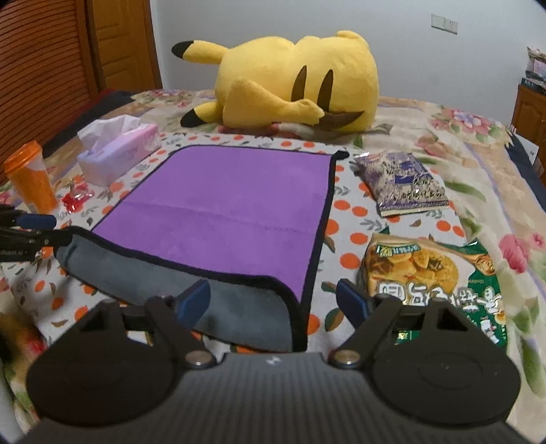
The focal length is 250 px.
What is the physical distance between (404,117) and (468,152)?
0.679 feet

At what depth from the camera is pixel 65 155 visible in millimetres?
508

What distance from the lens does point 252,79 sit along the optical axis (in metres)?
0.47

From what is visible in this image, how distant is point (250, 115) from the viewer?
1.575 ft

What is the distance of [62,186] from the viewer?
399 mm

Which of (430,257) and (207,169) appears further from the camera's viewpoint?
(207,169)

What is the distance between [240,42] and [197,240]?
5.275 feet

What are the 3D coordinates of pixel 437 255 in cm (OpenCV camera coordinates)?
(14.5, 2.8, 18.8)

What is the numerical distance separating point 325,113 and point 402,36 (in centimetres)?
118.8

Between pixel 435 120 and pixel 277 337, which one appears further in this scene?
pixel 435 120

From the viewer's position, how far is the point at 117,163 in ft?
1.25

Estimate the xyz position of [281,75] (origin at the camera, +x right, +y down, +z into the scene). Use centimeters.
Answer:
(1.6, -31.1, 46.6)

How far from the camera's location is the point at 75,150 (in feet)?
1.72

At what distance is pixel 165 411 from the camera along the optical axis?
3.6 cm

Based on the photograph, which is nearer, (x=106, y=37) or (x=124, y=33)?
(x=106, y=37)

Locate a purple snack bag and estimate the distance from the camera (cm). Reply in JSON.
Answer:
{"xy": [399, 184], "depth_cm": 29.7}

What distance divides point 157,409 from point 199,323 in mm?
161

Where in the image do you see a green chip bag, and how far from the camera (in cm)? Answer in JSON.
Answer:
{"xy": [433, 273], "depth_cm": 17.6}

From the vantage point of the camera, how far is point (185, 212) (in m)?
0.30
